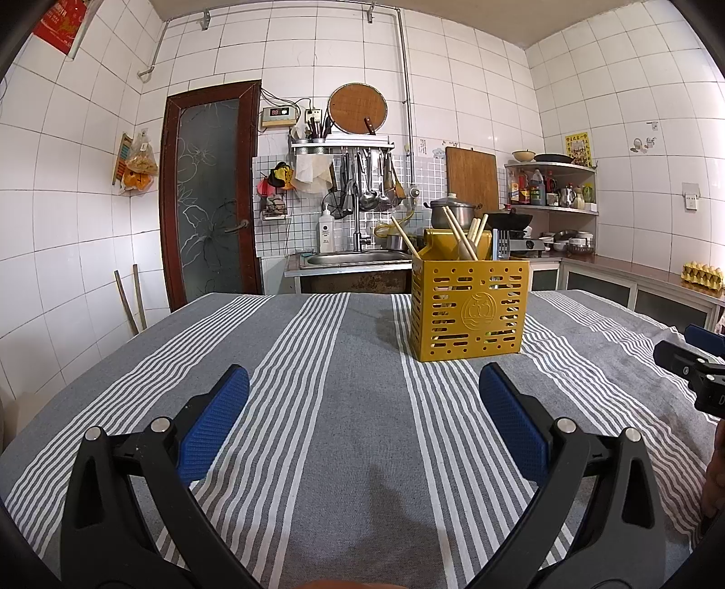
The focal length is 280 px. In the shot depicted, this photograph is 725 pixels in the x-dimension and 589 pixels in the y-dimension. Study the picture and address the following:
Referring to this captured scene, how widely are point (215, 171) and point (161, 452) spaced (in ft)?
5.712

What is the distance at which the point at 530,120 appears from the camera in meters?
1.770

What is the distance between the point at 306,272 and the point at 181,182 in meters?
1.107

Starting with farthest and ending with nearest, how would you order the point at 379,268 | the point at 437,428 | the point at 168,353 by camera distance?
1. the point at 379,268
2. the point at 168,353
3. the point at 437,428

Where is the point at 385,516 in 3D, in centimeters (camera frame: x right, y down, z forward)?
(1.5, 14.5, 13.4)

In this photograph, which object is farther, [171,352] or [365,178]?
[365,178]

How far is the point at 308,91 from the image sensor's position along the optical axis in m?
1.386

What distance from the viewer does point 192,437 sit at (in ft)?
0.202

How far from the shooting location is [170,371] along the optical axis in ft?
0.944

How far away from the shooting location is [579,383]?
0.792 ft

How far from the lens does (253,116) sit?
135.0 cm

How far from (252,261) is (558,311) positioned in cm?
152.1

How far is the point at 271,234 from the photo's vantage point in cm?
153.9

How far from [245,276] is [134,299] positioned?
799 millimetres

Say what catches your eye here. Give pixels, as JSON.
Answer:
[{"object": "sink", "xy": [354, 259]}]

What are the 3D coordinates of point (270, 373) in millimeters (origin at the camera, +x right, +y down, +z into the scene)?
(-108, 100, 309)

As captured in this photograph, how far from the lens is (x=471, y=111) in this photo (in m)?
1.639

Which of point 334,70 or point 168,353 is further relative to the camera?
point 334,70
